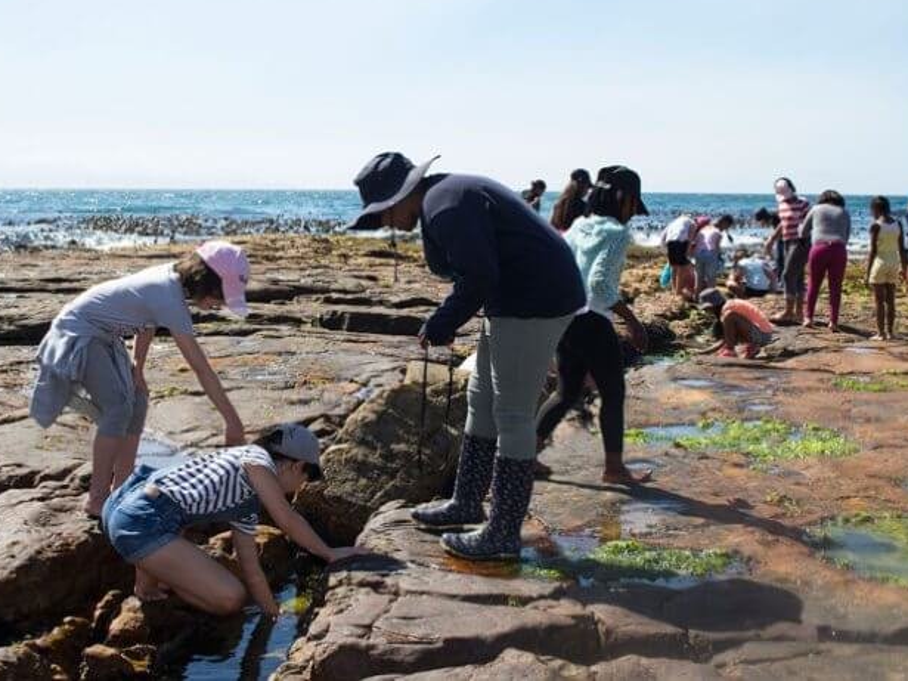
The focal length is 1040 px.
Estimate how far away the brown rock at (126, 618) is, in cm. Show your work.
Opposite edges: (130, 596), (129, 646)
Actual span ≈ 22.2 cm
Apparent span = √((130 − 129)² + (646 − 596)²) = 50 px
Distance = focal length × actual span ÷ apparent span = 1040 × 22.2 ÷ 50 = 461.8 cm
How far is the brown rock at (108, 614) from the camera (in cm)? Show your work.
Opposite edges: (121, 590), (93, 639)
Actual span ≈ 26.2 cm
Apparent span = √((121 − 93)² + (639 − 590)²) = 56 px
Distance = focal length × actual span ÷ apparent span = 1040 × 26.2 ÷ 56 = 486.6 cm
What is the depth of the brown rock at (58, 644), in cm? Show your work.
Opposite edges: (69, 616), (69, 680)
Actual span ≈ 28.7 cm
Apparent span = 680 − 616 = 64 px
Distance = focal length × actual span ÷ apparent span = 1040 × 28.7 ÷ 64 = 466.4 cm
